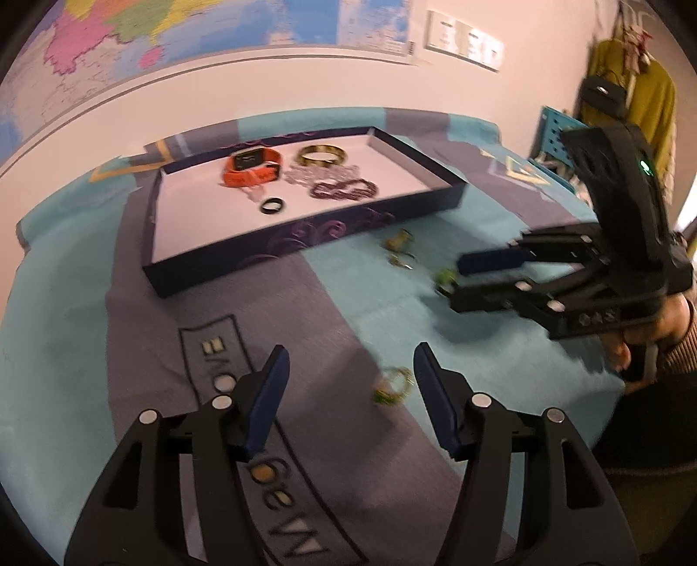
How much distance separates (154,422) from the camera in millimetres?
55

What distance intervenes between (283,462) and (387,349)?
87 mm

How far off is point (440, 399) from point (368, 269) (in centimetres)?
12.7

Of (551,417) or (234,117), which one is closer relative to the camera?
(551,417)

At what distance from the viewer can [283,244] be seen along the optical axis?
0.610 feet

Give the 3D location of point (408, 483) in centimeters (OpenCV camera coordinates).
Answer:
(2.8, 9.9, 10.1)

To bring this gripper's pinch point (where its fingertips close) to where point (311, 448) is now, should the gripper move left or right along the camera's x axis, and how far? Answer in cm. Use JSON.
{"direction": "left", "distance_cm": 1.9}

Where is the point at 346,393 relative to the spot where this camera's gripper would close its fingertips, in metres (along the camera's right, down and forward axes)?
(-0.002, 0.025, 0.003)

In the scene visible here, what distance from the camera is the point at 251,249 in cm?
17.4

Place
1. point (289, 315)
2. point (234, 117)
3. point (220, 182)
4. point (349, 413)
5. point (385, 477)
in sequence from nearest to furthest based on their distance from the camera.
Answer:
point (385, 477) < point (349, 413) < point (289, 315) < point (220, 182) < point (234, 117)

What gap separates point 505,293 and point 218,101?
1.341ft

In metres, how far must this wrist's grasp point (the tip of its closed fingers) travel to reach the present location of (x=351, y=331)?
0.030

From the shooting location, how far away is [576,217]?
1.032 ft

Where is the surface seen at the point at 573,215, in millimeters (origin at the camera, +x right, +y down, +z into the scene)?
(362, -107, 315)

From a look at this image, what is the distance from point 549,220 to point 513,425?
13.33 inches

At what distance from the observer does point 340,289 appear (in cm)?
18.1

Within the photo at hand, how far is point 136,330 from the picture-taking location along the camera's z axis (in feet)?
0.450

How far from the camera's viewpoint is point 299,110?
0.350 meters

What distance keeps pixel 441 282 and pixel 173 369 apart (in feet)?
0.621

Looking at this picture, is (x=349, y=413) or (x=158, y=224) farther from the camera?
(x=158, y=224)

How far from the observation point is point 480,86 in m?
0.453

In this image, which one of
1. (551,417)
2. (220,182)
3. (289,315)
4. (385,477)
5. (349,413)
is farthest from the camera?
(220,182)

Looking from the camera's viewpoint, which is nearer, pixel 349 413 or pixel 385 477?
pixel 385 477

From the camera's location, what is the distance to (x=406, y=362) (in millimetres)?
149

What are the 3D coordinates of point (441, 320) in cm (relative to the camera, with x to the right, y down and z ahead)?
(6.0, 2.6, 17.1)

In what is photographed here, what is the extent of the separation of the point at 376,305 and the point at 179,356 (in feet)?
0.427

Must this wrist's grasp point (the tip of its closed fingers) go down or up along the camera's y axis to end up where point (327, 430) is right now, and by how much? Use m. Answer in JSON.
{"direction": "down", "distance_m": 0.040}
